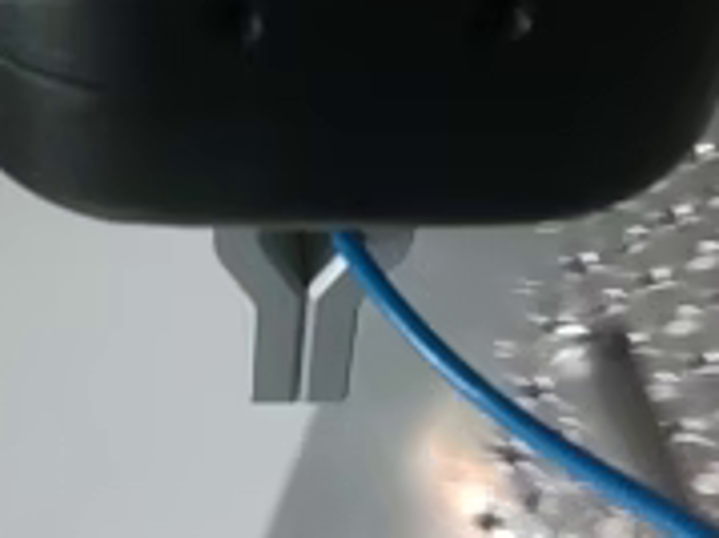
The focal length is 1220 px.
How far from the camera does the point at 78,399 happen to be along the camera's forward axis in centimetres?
122.3

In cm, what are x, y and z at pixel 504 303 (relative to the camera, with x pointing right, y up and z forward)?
(4.2, -1.0, 36.8)

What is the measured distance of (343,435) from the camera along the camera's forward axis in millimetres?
367

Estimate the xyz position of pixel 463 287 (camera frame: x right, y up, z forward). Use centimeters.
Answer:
(3.1, -0.6, 37.5)

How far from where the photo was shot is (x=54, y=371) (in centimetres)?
124.6

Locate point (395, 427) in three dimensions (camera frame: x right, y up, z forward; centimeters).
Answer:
(1.1, -4.7, 36.2)

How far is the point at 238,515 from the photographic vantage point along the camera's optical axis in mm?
1118

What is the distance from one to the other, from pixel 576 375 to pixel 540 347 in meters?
0.01

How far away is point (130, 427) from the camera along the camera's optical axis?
3.902ft

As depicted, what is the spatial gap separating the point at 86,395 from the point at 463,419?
92.1cm

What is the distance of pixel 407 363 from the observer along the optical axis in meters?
0.37

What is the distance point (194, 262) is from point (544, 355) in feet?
2.98

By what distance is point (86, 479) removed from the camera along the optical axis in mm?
1183

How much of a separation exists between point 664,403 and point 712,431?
0.01 meters

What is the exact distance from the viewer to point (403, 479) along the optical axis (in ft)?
1.17

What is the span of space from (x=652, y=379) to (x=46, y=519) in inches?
37.27

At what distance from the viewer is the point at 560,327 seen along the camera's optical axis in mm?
360
